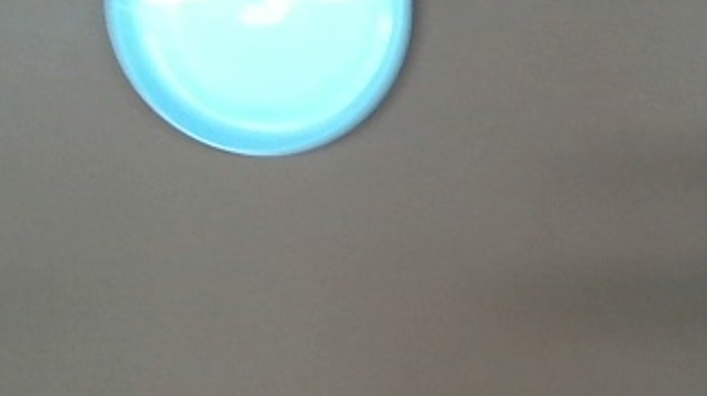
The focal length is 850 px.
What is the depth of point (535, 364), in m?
0.582
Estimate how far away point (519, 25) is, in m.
0.546
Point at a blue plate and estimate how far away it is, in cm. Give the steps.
Location: (261, 5)
Edge pixels: (106, 2), (410, 2)
Apparent size = 410 − 106 = 304 px
Real size ≈ 19.0 cm
Depth = focal length × real size / apparent size = 850 × 19.0 / 304 = 53.1 cm
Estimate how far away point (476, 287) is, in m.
0.573
